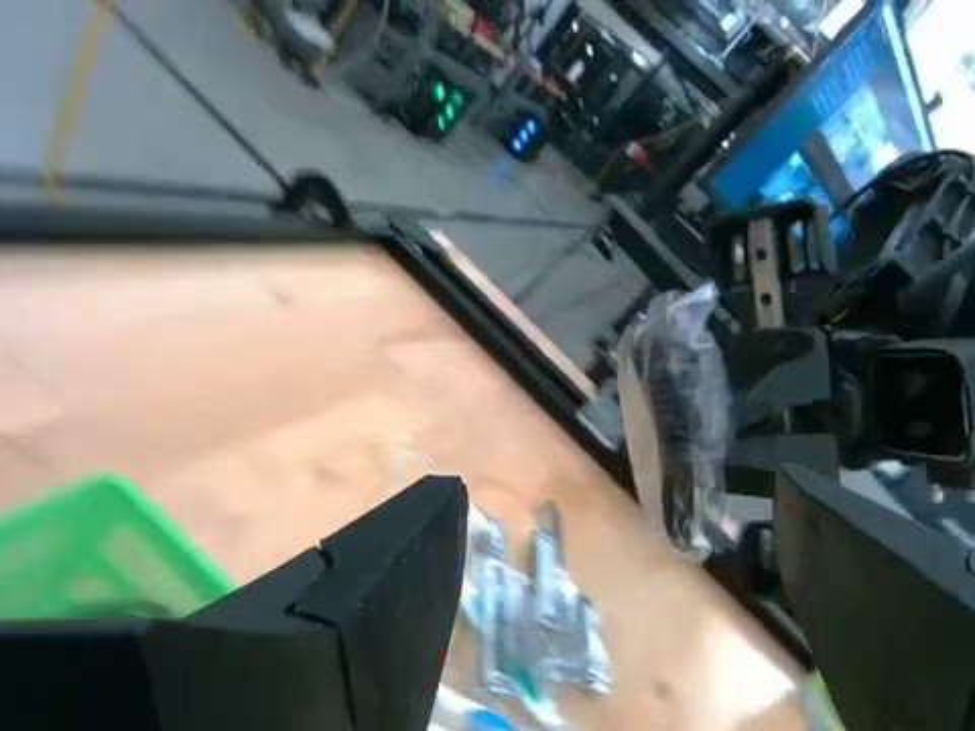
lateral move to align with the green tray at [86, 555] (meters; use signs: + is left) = 0.180
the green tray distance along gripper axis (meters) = 0.101
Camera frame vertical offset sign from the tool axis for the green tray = down
